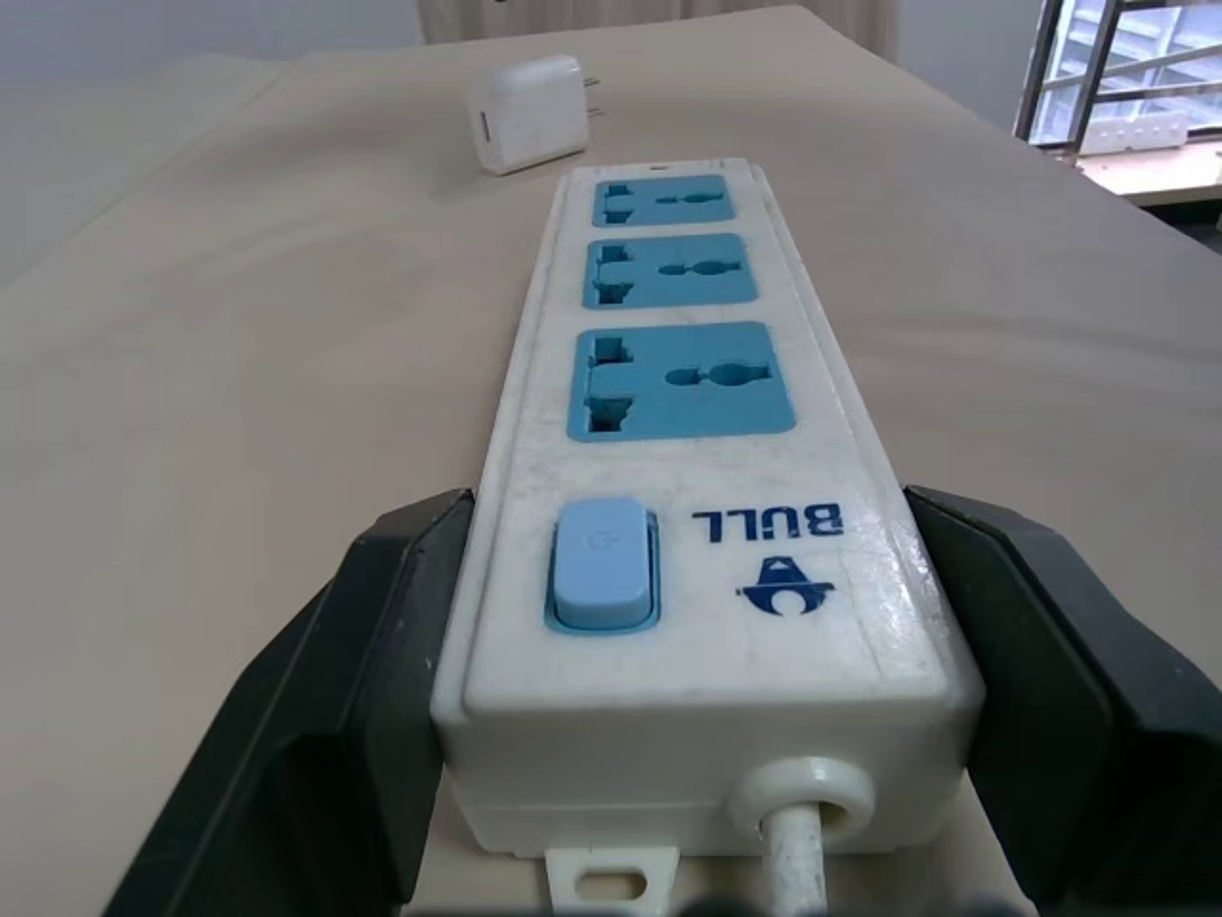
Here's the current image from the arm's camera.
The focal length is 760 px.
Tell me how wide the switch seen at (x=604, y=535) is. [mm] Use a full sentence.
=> From the image, the width of the switch seen at (x=604, y=535) is estimated at 11 mm.
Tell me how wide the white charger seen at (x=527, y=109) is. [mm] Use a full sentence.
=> From the image, the width of the white charger seen at (x=527, y=109) is estimated at 49 mm.
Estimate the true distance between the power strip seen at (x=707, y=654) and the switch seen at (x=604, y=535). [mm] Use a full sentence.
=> The straight-line distance between the power strip seen at (x=707, y=654) and the switch seen at (x=604, y=535) is 18 mm.
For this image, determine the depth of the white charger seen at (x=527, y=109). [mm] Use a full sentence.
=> From the look of it, the white charger seen at (x=527, y=109) is 299 mm from the camera.
